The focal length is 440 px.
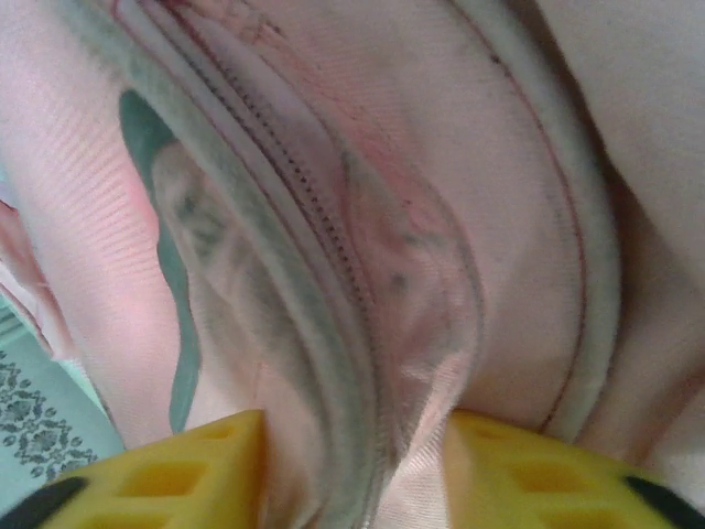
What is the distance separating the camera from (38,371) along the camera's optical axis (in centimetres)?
66.8

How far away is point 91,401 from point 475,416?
2.484 feet

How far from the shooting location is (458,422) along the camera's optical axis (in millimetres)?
83

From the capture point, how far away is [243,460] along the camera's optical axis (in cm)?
7.2

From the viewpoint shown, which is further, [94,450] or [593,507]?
[94,450]

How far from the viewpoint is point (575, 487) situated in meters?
0.065

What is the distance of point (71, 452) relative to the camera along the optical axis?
0.636 meters

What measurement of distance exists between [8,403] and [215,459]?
76.5cm

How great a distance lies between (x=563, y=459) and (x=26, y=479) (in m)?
0.769

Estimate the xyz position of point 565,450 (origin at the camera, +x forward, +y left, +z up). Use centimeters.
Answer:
(7.1, -3.5, -3.0)

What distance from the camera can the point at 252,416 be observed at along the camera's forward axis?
0.278 ft

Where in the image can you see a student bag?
[463,165]

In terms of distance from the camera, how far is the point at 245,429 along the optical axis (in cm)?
8.0

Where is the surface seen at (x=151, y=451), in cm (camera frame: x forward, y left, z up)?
(7.1, 3.3, -3.0)

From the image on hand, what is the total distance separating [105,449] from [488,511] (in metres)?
0.754

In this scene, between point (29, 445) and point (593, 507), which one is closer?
point (593, 507)

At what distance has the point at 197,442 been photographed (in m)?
0.074

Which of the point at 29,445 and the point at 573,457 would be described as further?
the point at 29,445
